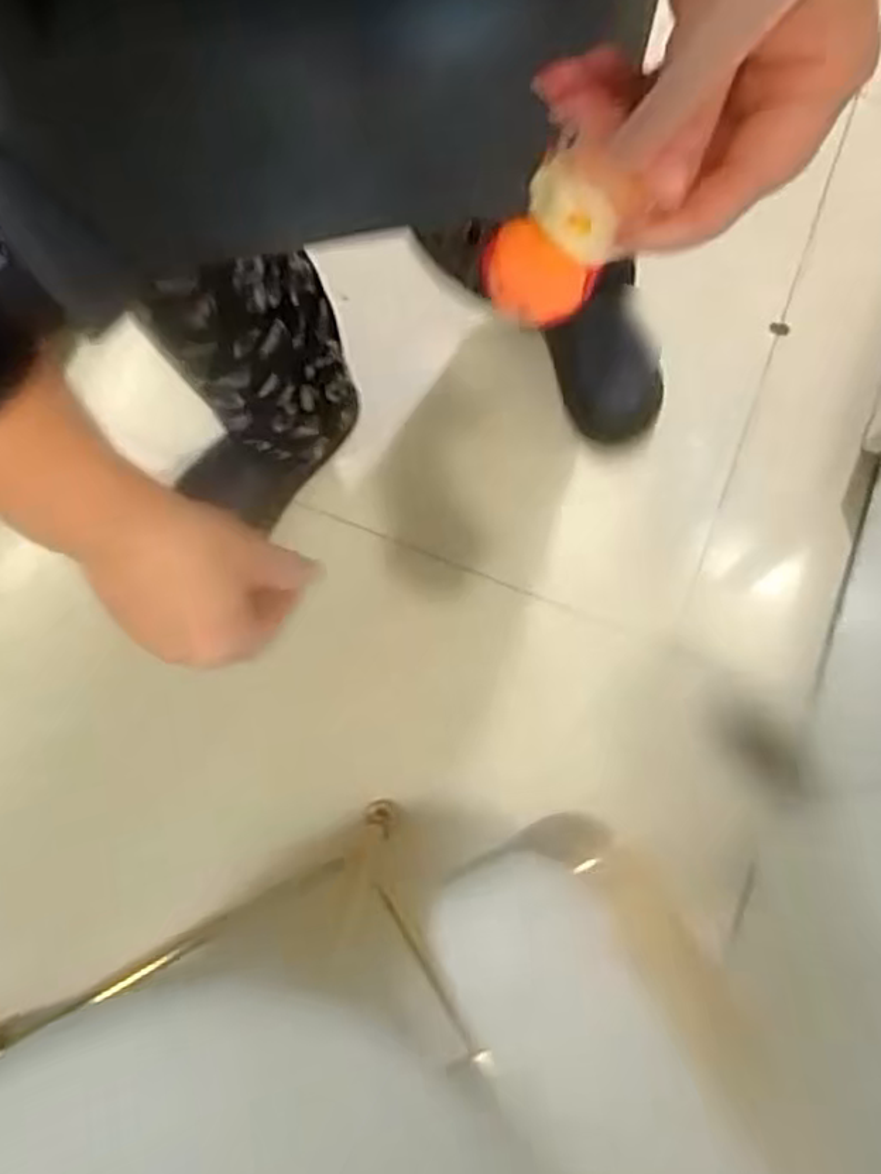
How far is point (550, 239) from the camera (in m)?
0.276
